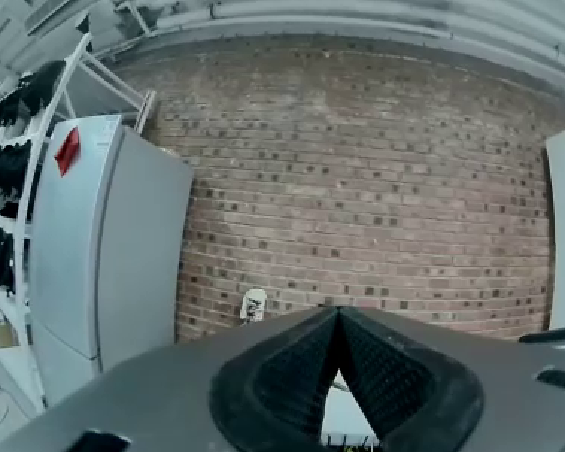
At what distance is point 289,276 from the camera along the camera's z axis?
1.09 meters

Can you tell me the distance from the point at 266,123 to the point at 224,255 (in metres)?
0.74

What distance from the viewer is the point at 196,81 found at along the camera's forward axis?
1.32 metres

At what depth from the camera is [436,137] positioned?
37.74 inches

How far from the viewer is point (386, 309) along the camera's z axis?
0.97 meters

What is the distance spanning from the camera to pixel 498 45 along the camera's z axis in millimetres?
721

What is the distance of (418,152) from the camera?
97.9 cm

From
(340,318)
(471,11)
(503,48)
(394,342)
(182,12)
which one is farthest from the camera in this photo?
(182,12)

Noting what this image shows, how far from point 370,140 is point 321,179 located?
334mm

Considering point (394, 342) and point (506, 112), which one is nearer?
point (394, 342)

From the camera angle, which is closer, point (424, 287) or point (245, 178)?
point (424, 287)

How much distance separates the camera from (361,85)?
107.3 centimetres

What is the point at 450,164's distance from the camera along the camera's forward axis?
93.3 centimetres

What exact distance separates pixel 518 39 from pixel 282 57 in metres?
1.56

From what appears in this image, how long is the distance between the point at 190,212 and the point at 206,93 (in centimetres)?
75.3

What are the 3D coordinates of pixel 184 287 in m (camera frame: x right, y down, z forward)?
(-0.537, 0.333, 1.216)

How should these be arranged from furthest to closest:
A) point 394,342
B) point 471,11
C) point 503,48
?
point 503,48, point 471,11, point 394,342

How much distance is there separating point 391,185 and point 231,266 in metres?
0.90

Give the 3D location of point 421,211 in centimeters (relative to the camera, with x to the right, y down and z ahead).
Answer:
(67.2, -6.3, 96.1)

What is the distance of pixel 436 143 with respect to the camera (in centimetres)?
95.7

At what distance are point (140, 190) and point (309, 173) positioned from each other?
2.461 feet

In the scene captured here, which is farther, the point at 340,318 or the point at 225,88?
the point at 225,88

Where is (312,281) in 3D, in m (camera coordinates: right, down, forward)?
(0.136, 0.265, 1.063)
